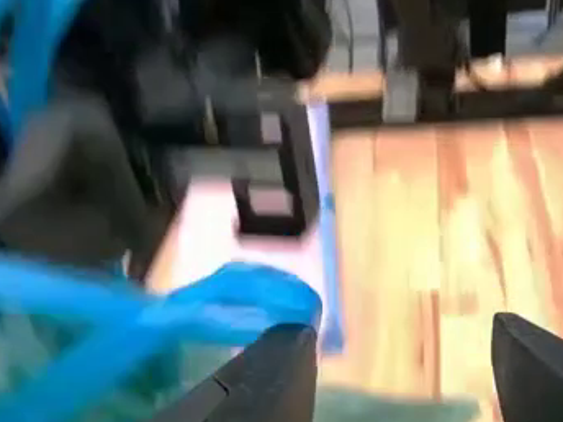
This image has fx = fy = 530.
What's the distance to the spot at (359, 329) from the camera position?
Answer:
55.0 cm
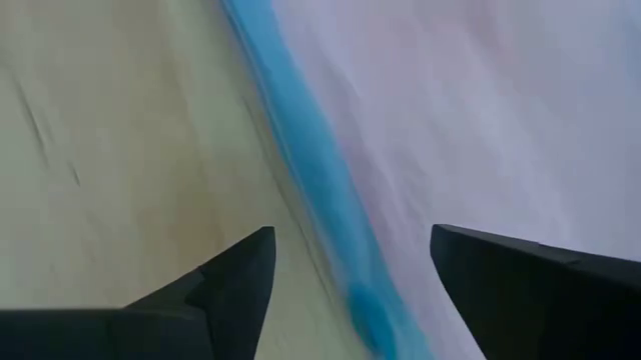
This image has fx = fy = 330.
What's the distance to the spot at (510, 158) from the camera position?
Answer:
15.3 cm
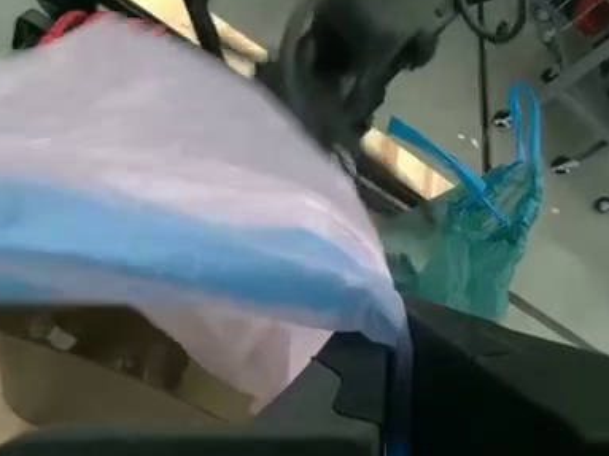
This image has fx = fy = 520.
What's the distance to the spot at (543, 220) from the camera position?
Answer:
285.2 cm
